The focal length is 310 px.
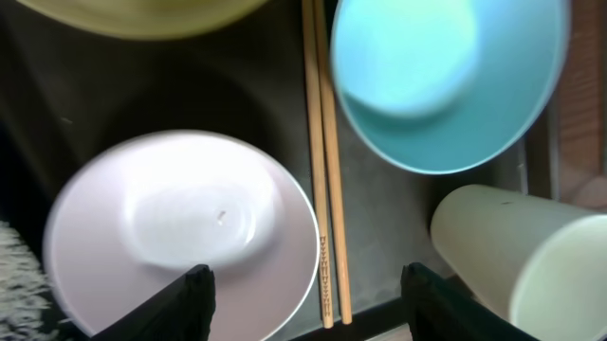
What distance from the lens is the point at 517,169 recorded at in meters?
0.23

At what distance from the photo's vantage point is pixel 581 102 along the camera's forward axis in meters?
0.22

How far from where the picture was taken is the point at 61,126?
0.527ft

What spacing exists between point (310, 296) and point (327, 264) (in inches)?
1.12

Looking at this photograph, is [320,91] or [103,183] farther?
[320,91]

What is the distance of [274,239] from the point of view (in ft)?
0.64

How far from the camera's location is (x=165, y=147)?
5.71 inches

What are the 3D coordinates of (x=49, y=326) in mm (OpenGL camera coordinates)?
(-156, -95, -186)

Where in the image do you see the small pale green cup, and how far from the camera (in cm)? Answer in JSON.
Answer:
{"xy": [517, 256], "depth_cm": 14.4}

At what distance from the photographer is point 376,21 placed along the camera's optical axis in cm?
17.8

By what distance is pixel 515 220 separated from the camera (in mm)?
157

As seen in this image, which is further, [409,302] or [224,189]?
[224,189]

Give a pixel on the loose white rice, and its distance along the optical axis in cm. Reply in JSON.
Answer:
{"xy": [11, 275], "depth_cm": 17.3}

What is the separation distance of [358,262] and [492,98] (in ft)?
0.44

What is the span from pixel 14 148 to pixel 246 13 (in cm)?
14.0

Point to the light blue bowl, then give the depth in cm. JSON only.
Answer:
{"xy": [446, 85], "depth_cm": 19.4}

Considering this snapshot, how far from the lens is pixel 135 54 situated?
0.524ft

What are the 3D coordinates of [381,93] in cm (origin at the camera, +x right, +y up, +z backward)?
(4.7, 4.8, -19.0)

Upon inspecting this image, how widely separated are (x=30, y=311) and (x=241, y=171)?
151 millimetres

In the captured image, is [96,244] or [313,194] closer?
[96,244]
